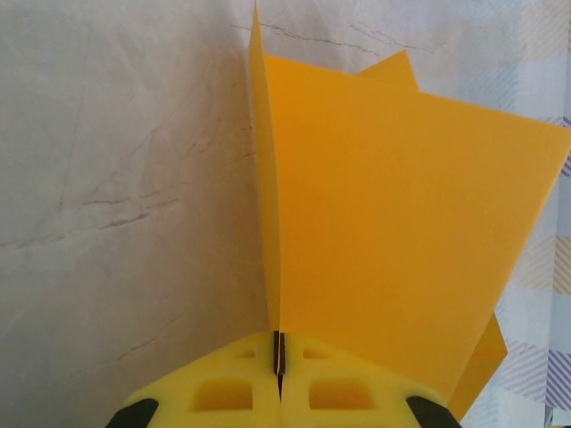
Operator: The surface at (566, 66) is how far from the camera? Answer in inches.
Robot: About 21 inches.
Operator: how far between the surface at (264, 222) and the surface at (344, 33)
Answer in inches.
Robot: About 3 inches.
Operator: What is the Euclidean distance between the surface at (406, 303) and the surface at (566, 66)? Answer in inches.
Robot: About 24 inches.
Operator: Find the distance between the surface at (168, 36) and the surface at (46, 388). Answer in inches.
Robot: About 3 inches.
Operator: I'm trying to figure out if the surface at (264, 222) or the surface at (168, 36) is closer to the camera. Which?
Robot: The surface at (168, 36).
Operator: Estimate depth: the surface at (46, 388). Answer in inches.
Robot: About 3 inches.
